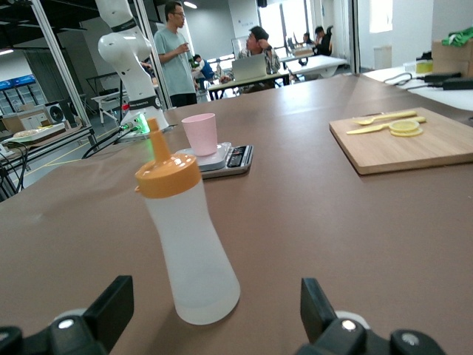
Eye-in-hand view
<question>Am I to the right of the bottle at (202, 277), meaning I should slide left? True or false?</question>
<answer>true</answer>
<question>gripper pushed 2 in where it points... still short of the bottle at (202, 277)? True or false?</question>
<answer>true</answer>
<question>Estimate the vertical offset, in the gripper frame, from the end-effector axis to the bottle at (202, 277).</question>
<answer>1.7 in down</answer>
